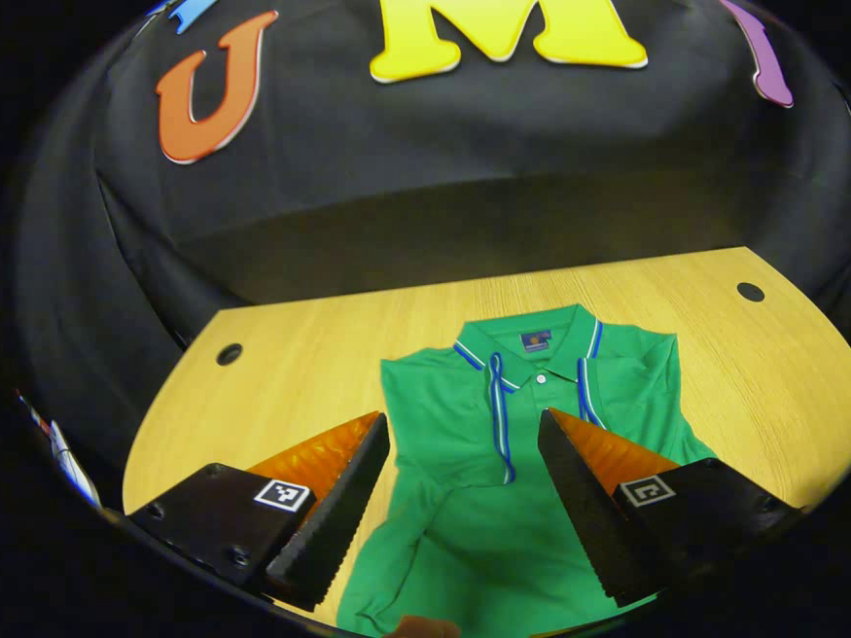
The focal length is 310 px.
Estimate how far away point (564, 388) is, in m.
0.27
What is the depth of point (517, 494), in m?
0.19
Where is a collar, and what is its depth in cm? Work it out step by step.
Position in the image: (476, 344)
Opposite edges: (467, 360), (599, 338)
Size in pixels = sqrt((599 - 467)^2 + (360 - 338)^2) = 134 px
Physical size: about 14.1 cm
Distance = focal length * physical size / size in pixels = 310 * 14.1 / 134 = 32.6 cm
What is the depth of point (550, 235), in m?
0.41
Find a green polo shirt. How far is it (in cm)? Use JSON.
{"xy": [458, 510], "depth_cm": 18.2}
